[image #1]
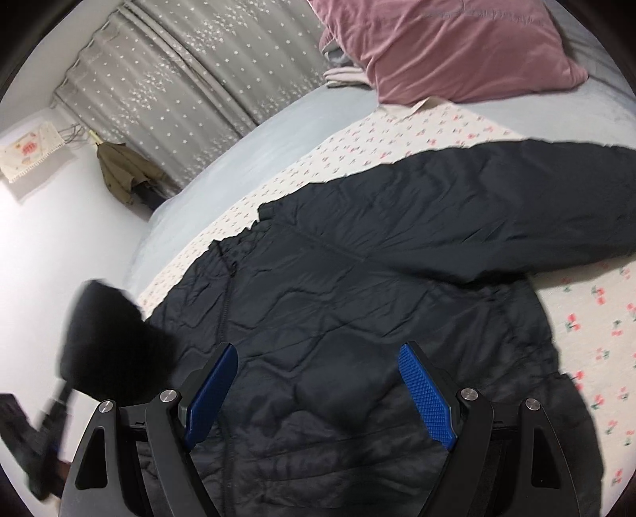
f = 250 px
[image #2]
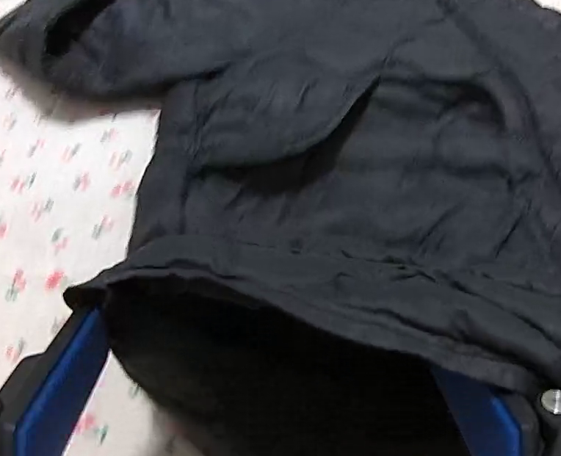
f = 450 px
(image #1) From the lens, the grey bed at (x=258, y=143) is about 0.82 metres away.
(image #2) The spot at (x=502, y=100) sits 0.30 metres from the camera.
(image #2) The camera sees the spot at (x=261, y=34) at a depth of 0.33 metres.
